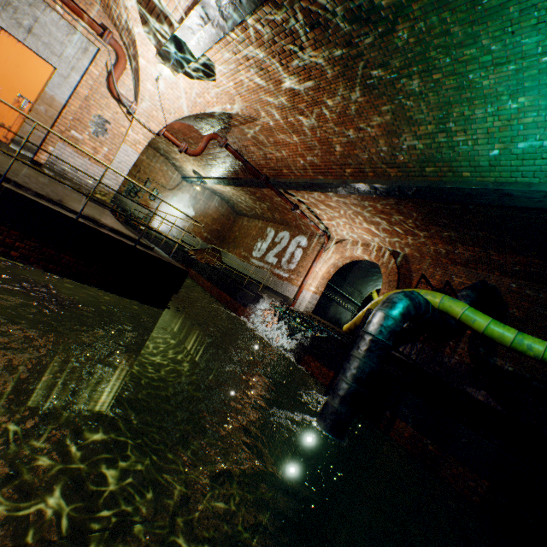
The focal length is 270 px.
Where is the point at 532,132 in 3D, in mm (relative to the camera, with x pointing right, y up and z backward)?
(3957, 2158, -4172)

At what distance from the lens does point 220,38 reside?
16.6 ft

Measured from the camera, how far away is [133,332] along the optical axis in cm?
711

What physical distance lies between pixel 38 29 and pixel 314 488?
1121 cm

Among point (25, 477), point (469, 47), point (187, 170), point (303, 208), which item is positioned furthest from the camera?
point (187, 170)

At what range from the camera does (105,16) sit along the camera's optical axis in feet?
22.3

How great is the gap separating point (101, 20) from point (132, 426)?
35.4ft

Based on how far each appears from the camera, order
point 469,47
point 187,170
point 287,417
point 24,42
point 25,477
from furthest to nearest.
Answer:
1. point 187,170
2. point 287,417
3. point 24,42
4. point 25,477
5. point 469,47

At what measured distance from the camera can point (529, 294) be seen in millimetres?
7996

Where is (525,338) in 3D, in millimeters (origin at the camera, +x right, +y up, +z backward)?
(4864, -1247, -5285)

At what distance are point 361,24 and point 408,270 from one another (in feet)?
28.0

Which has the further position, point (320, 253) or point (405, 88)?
point (320, 253)

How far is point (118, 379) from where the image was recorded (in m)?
7.21

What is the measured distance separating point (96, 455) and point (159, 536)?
229 cm

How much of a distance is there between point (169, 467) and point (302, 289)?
864 cm

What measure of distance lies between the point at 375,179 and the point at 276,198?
7190mm

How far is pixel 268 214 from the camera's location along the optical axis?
1698 cm

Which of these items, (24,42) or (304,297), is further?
(304,297)

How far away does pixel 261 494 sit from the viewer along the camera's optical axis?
789 centimetres

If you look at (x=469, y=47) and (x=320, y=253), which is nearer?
(x=469, y=47)

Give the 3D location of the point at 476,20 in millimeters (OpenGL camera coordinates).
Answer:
(2493, 3113, -3359)

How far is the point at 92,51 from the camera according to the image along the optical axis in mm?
6766

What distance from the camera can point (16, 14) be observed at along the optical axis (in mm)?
5891
